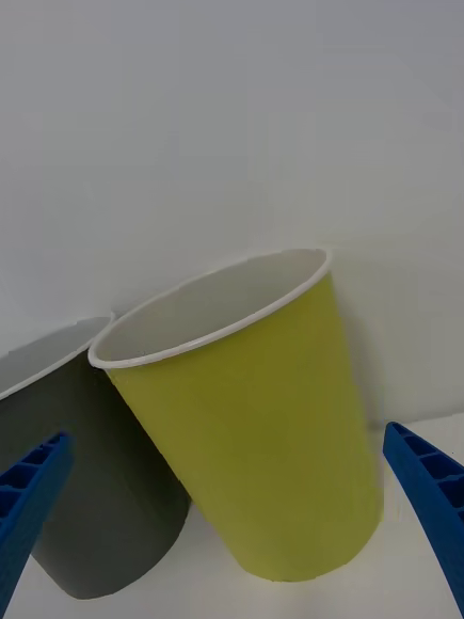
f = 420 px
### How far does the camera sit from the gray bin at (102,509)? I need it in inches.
14.5

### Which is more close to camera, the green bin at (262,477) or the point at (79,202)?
green bin at (262,477)

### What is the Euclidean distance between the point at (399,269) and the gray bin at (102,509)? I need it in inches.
13.8

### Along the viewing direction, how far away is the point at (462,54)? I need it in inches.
12.7

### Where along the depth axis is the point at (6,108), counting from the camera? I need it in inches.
16.9

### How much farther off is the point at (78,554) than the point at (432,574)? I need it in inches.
3.0

